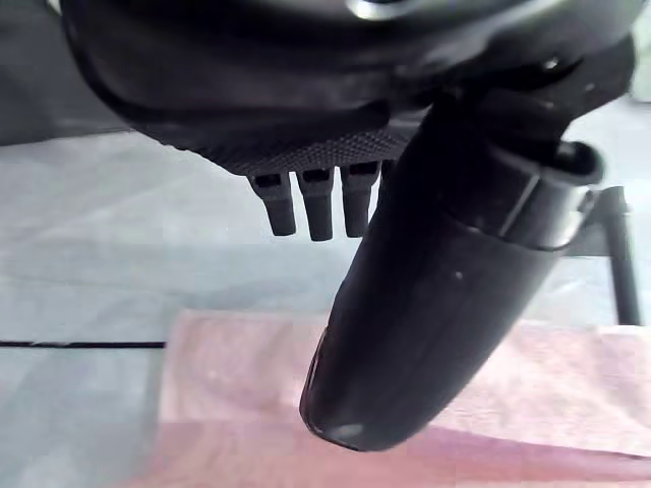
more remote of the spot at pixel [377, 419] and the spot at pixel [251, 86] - The spot at pixel [377, 419]
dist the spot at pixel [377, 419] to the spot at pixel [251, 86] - 74 millimeters
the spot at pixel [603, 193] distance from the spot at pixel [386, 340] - 304 millimeters
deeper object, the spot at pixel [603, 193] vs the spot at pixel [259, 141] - The spot at pixel [603, 193]
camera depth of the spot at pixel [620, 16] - 42 millimeters
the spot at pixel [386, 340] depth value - 64 millimeters
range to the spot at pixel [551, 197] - 44 millimeters
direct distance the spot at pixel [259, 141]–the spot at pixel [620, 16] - 64 millimeters
